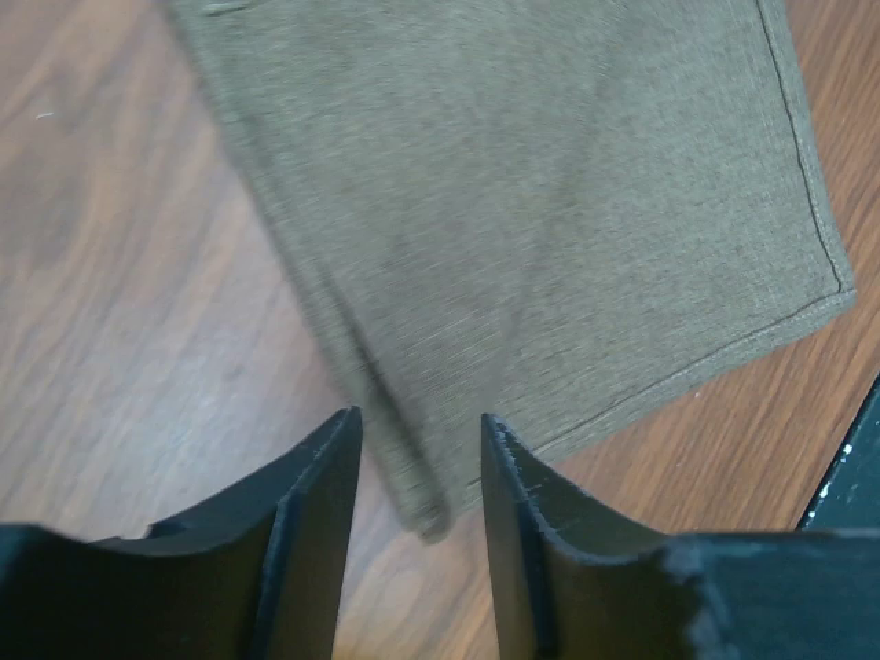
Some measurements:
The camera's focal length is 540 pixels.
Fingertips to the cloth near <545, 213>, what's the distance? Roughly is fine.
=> 12 cm
